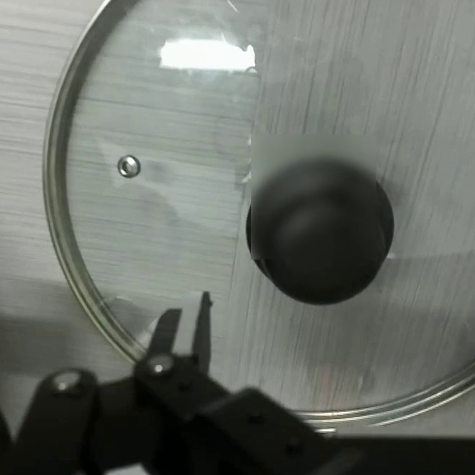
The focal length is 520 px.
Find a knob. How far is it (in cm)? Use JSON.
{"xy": [321, 233], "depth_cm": 20.6}
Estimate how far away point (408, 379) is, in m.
0.288
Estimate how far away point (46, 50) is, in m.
0.227
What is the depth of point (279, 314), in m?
0.275
